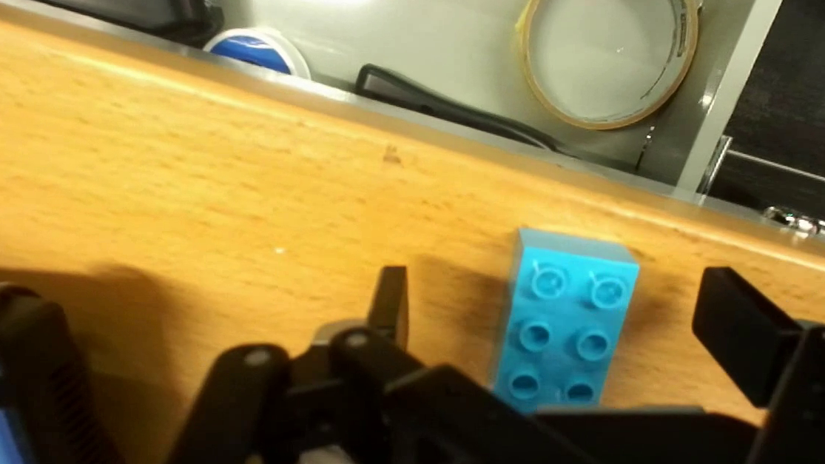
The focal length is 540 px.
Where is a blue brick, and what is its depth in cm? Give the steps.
Position in the image: (566, 328)
Endpoints: (504, 315), (619, 336)
Size in pixels = sqrt((619 - 504)**2 + (336 - 315)**2) = 117 px
Actual size ~ 3.6 cm
Depth = focal length * actual size / size in pixels = 540 * 3.6 / 117 = 16.6 cm
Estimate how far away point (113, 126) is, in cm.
16.7
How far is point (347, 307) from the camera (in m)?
0.19
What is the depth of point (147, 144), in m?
0.17
